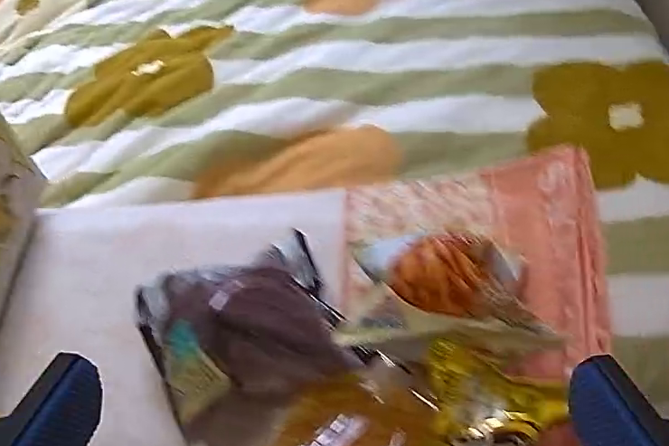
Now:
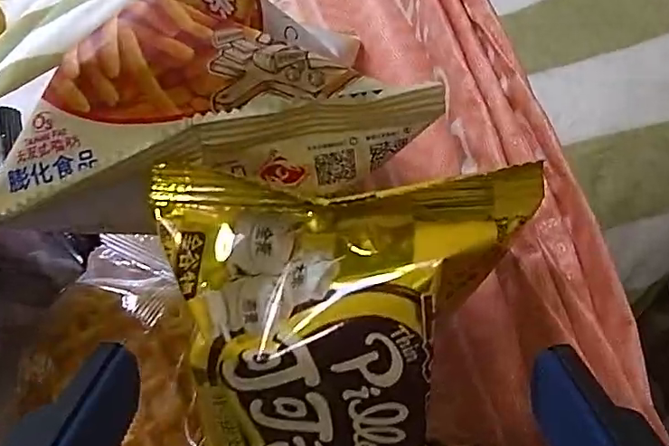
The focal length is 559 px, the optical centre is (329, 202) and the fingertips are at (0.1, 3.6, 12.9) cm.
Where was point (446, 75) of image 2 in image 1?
[571, 315]
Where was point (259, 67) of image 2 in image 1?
[493, 302]
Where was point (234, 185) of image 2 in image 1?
[470, 358]
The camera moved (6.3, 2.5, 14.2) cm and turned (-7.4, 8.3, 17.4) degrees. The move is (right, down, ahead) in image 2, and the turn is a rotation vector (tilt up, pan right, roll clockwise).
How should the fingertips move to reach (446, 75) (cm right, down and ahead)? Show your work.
In image 1: (571, 315)
Lens distortion: too large to triangulate
Depth ≈ 17.2 cm
Right of the camera = (x - centre x) × depth / focal length = (446 - 329) × 17.2 / 559 = 3.6 cm
Down from the camera = (y - centre y) × depth / focal length = (75 - 202) × 17.2 / 559 = -3.9 cm
From the fingertips = (right, down, depth) - fingertips = (3.6, -3.9, 17.2) - (0.1, 3.6, 12.9) = (3.5, -7.5, 4.3) cm
If I closed now, would that point be between the fingertips? no
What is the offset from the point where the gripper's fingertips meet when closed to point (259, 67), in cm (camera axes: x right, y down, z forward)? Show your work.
In image 1: (493, 302)
Lens distortion: too large to triangulate
Depth ≈ 13.2 cm
Right of the camera = (x - centre x) × depth / focal length = (259 - 329) × 13.2 / 559 = -1.7 cm
Down from the camera = (y - centre y) × depth / focal length = (67 - 202) × 13.2 / 559 = -3.2 cm
From the fingertips = (right, down, depth) - fingertips = (-1.7, -3.2, 13.2) - (0.1, 3.6, 12.9) = (-1.8, -6.8, 0.3) cm
If I closed now, would that point be between the fingertips? no
